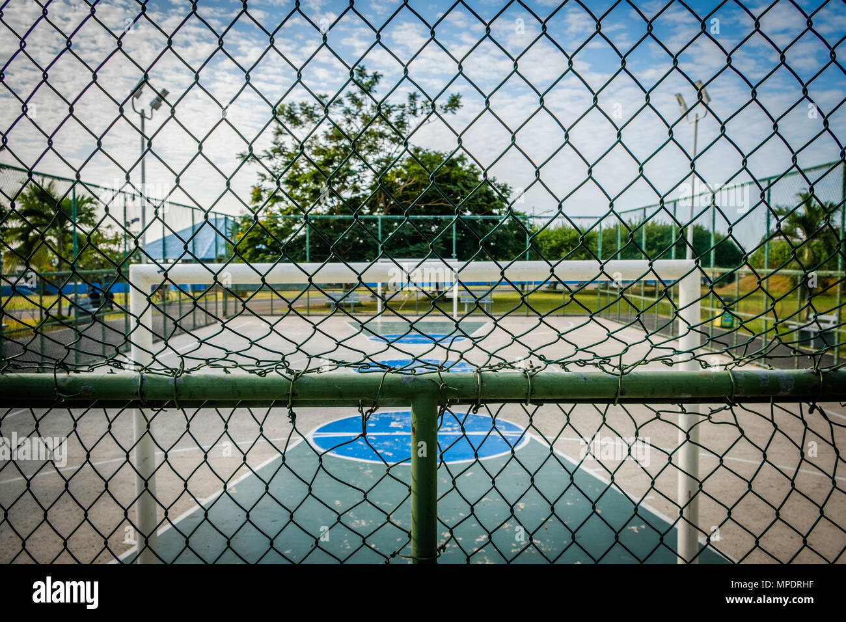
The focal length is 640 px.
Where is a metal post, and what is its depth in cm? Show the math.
Position in the image: (142, 422)
Opposite edges: (135, 267), (147, 562)
Apparent size = √((147 − 135)² + (562 − 267)²) = 295 px
True size ≈ 181.9 cm
Depth = focal length × true size / apparent size = 640 × 181.9 / 295 = 394.6 cm
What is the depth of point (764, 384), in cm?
284.2
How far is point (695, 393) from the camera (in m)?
2.841
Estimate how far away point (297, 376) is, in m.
2.800
